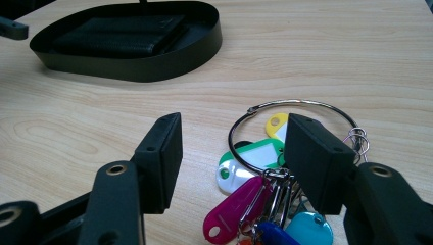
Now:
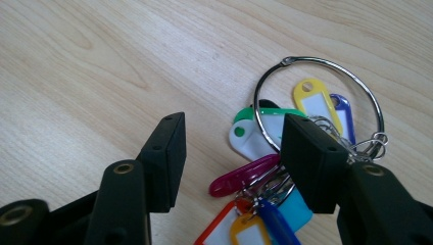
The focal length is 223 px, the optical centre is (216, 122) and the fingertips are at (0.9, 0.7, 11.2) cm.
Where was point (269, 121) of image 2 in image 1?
[248, 156]
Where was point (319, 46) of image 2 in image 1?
[276, 94]
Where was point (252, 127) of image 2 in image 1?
[234, 165]
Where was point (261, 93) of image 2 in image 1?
[236, 139]
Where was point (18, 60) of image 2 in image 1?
[42, 177]
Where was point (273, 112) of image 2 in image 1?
[250, 148]
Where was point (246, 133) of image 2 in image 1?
[231, 173]
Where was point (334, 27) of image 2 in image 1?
[283, 80]
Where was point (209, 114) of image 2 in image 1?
[196, 170]
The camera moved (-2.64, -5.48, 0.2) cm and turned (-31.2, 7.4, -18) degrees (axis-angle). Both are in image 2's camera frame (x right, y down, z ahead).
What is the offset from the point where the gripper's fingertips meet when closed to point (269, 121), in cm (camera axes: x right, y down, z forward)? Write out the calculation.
Same point in image 1: (248, 156)
Lens distortion: small
Corrected for the turn = (248, 156) rotated by (31.2, -7.4, 18) degrees = (227, 36)
Shift in y = 36 − 121 = -85 px
Pixels from centre = 36 − 122 = -86 px
Depth = (focal length × move down − pixels from centre × move ahead) ÷ shift = (223 × (-5.48) − (-86) × 0.2) ÷ (-85) = (-1222.04 − (-17.2)) ÷ (-85) = -1204.84 ÷ (-85) = 14.2 cm
Right of the camera = (x − centre x) × depth ÷ focal length = (269 − 216) × 14.2 ÷ 223 = 3.4 cm
Down from the camera = (y − centre y) × depth ÷ focal length = (121 − 122) × 14.2 ÷ 223 = -0.1 cm
Offset = (right, down, depth) − fingertips = (3.4, -0.1, 14.2) − (0.9, 0.7, 11.2) = (2.5, -0.8, 3.0) cm
Would the fingertips close on that exact spot? no
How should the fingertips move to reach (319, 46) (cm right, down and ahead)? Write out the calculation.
Same point in image 1: (276, 94)
Lens distortion: small
Corrected for the turn = (276, 94) rotated by (31.2, -7.4, 18) degrees = (284, -26)
Shift in y = -26 − 46 = -72 px
Pixels from centre = -26 − 122 = -148 px
Depth = (focal length × move down − pixels from centre × move ahead) ÷ shift = (223 × (-5.48) − (-148) × 0.2) ÷ (-72) = (-1222.04 − (-29.6)) ÷ (-72) = -1192.44 ÷ (-72) = 16.6 cm
Right of the camera = (x − centre x) × depth ÷ focal length = (319 − 216) × 16.6 ÷ 223 = 7.7 cm
Down from the camera = (y − centre y) × depth ÷ focal length = (46 − 122) × 16.6 ÷ 223 = -5.7 cm
Offset = (right, down, depth) − fingertips = (7.7, -5.7, 16.6) − (0.9, 0.7, 11.2) = (6.8, -6.4, 5.4) cm
Would the fingertips close on that exact spot? no
